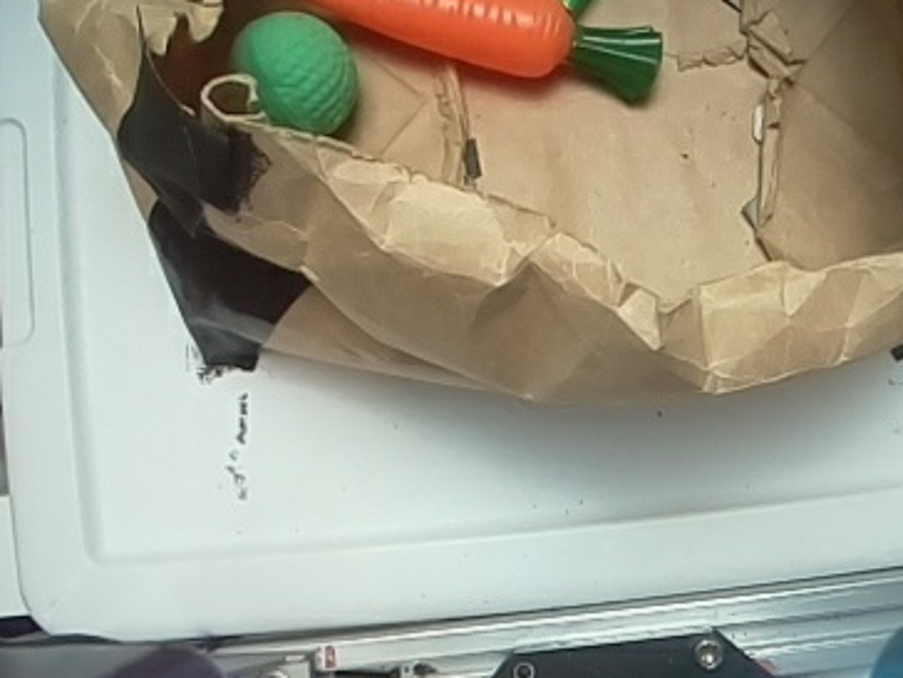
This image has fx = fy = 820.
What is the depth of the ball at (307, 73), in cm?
24.4
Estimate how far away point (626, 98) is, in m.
0.28
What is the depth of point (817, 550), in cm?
27.1
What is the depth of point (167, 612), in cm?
27.6
